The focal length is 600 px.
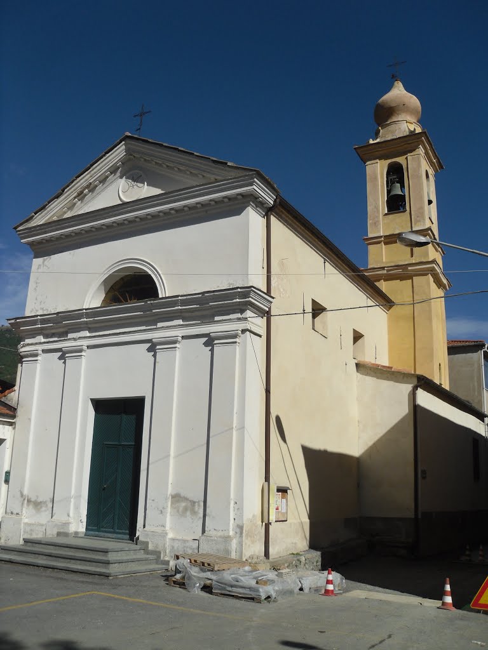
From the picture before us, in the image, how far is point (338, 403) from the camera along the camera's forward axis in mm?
15031

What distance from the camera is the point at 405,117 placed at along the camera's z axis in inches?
875

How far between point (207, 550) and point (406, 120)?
1760cm

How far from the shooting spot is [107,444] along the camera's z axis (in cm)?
1294

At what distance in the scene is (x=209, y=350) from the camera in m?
11.8

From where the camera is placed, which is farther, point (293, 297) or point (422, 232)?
point (422, 232)

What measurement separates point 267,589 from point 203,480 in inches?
105

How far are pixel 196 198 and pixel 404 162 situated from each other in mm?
11357

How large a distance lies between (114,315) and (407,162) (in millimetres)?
13017

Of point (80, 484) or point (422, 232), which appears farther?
point (422, 232)

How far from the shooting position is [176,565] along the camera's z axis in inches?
396

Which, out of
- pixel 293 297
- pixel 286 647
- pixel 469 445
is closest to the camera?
pixel 286 647

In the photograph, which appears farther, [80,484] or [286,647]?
[80,484]

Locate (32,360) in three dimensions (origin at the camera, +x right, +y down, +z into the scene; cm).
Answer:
(-493, 84, 1409)

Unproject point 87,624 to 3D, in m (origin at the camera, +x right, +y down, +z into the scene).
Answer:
(-1.85, 3.54, 7.12)

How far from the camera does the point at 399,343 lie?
19.9m

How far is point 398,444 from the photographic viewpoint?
15211mm

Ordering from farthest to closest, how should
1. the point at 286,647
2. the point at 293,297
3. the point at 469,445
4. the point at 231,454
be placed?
the point at 469,445
the point at 293,297
the point at 231,454
the point at 286,647

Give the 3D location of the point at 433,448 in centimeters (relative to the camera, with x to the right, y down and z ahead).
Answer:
(509, 332, 1620)

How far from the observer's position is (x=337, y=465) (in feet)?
47.6

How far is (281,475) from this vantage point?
469 inches

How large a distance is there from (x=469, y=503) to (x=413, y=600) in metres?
10.7

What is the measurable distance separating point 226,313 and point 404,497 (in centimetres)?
694
